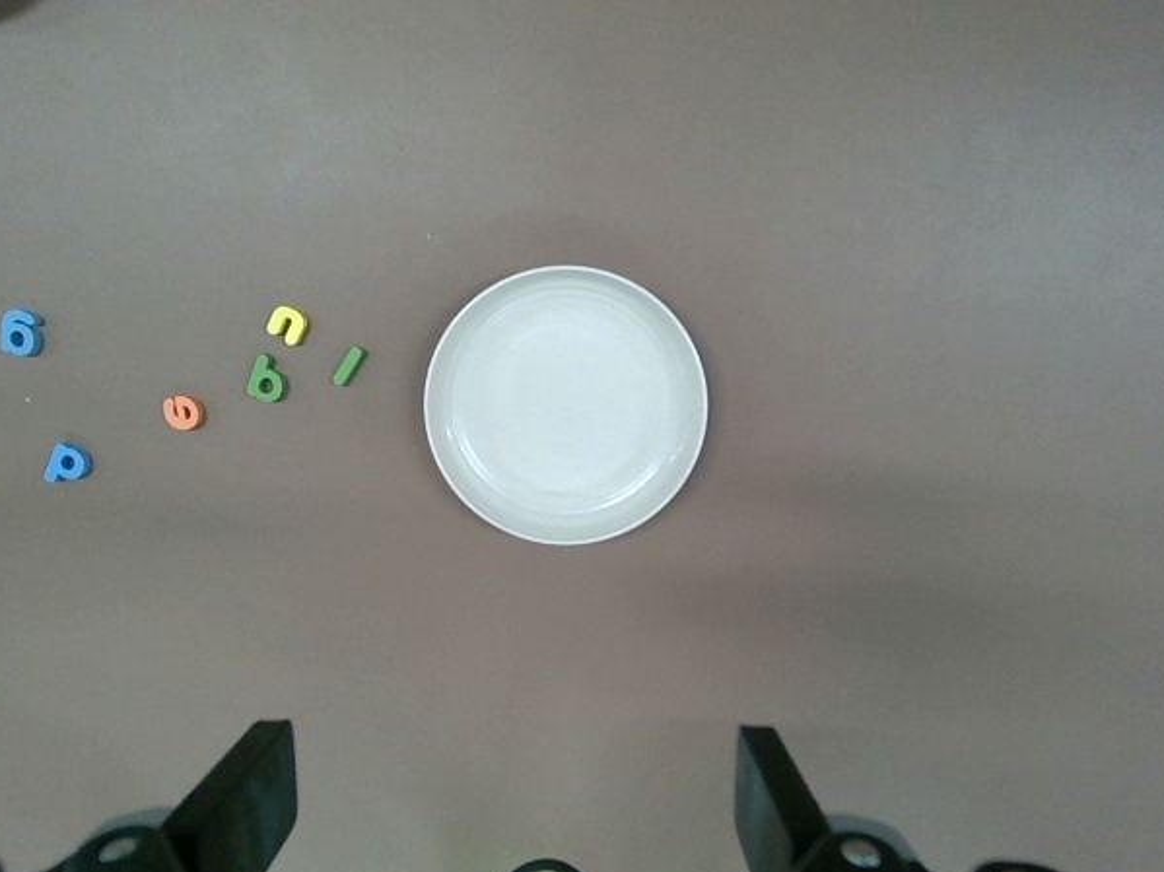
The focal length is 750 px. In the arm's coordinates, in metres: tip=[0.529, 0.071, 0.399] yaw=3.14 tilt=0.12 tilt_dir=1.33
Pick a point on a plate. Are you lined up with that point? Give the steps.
Plate: pixel (564, 387)
Spot straight below the gripper: (566, 427)
Gap right in the picture ≈ -0.002 m
Gap up in the picture ≈ 0.029 m
Picture right, in the arm's axes = (cos(yaw), sin(yaw)) = (cos(3.14), sin(3.14)) = (-1.000, 0.002)
Picture up, in the arm's axes = (-sin(yaw), cos(yaw)) = (-0.002, -1.000)
Move = gap right × picture right + gap up × picture up = -0.002 × (-1.000, 0.002) + 0.029 × (-0.002, -1.000) = (0.002, -0.029) m
Target = tip + move = (0.529, 0.071) + (0.002, -0.029) = (0.531, 0.042) m
Length of the move = √(0.002² + (-0.029)²) = 0.029 m
Lined up (within 0.02 m)? 0.029 ≥ 0.02, so no
